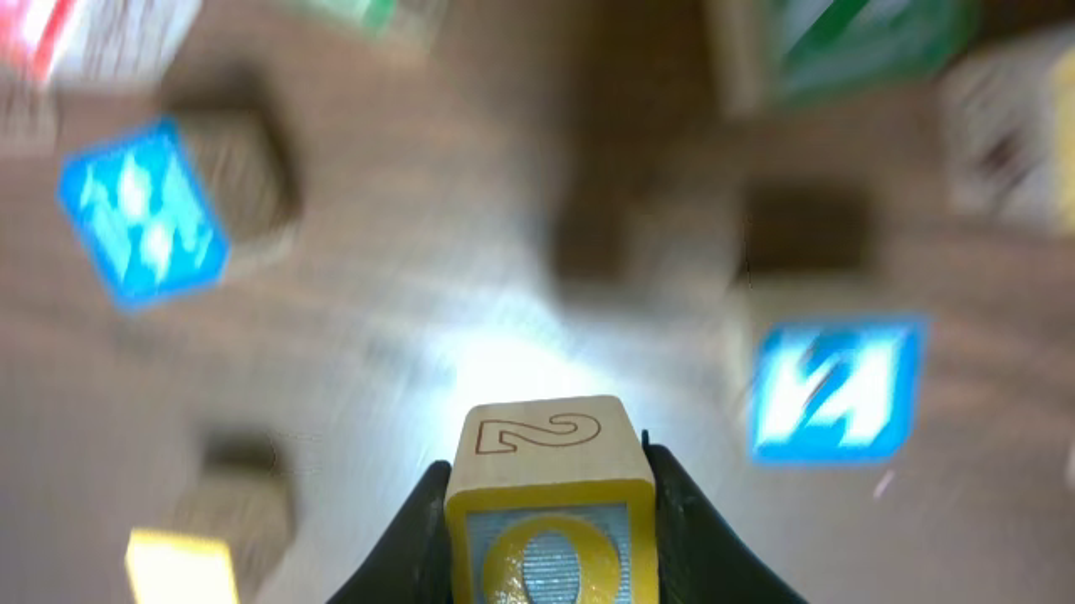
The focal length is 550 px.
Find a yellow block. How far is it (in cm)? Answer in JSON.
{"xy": [180, 572], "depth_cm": 14.9}
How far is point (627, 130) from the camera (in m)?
0.12
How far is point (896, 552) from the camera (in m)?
0.15
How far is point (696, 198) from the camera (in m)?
0.13
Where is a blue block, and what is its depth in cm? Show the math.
Position in the image: (136, 202)
Endpoints: (109, 144), (180, 293)
Size in pixels = √((180 - 109)² + (293 - 144)²) = 165 px
Actual size ≈ 3.3 cm
Depth = focal length × actual size / size in pixels = 550 × 3.3 / 165 = 11.0 cm
